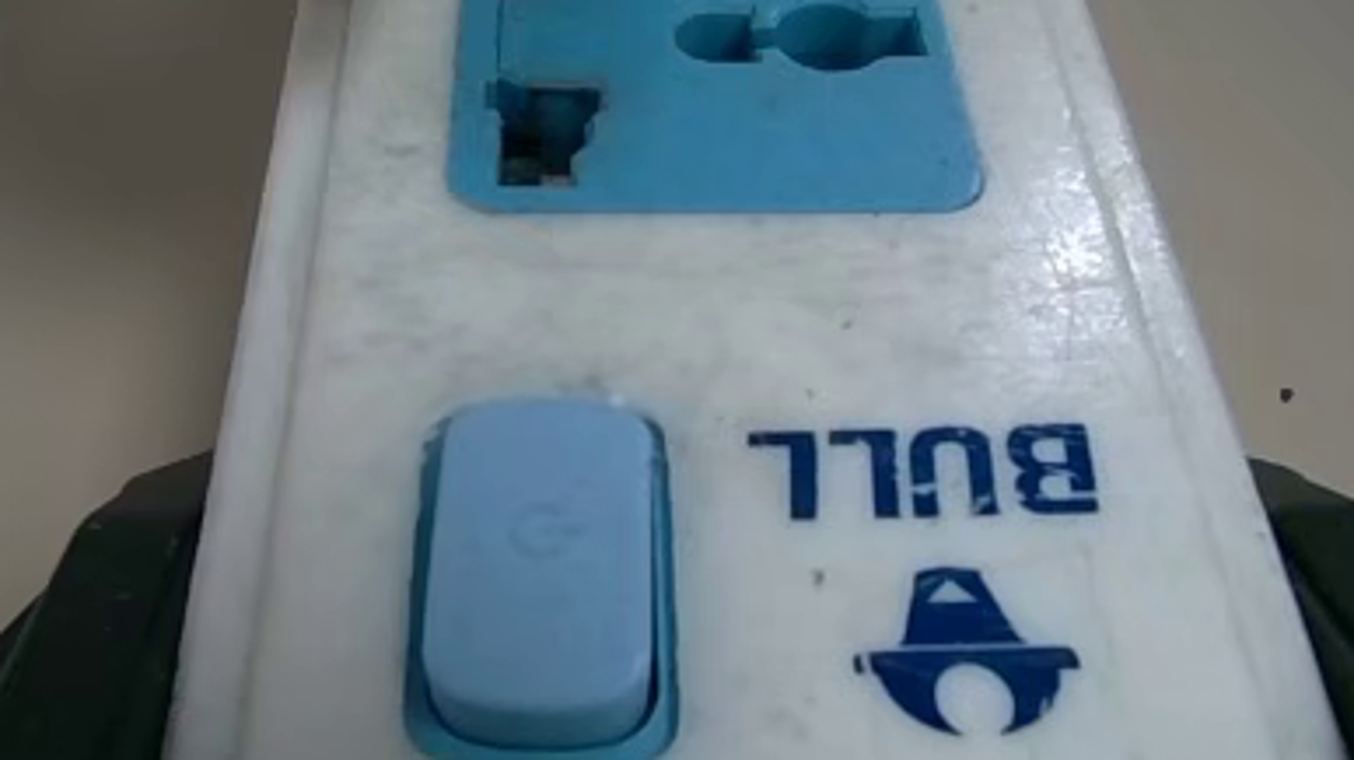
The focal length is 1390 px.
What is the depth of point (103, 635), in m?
0.070
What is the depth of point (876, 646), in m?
0.065
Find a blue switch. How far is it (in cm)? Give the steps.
Location: (544, 583)
Opposite edges: (411, 584), (673, 584)
Apparent size = 673 - 411 = 262 px
Physical size ≈ 1.3 cm
Distance from the camera = focal length × physical size / apparent size = 1390 × 1.3 / 262 = 6.9 cm
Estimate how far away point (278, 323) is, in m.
0.077
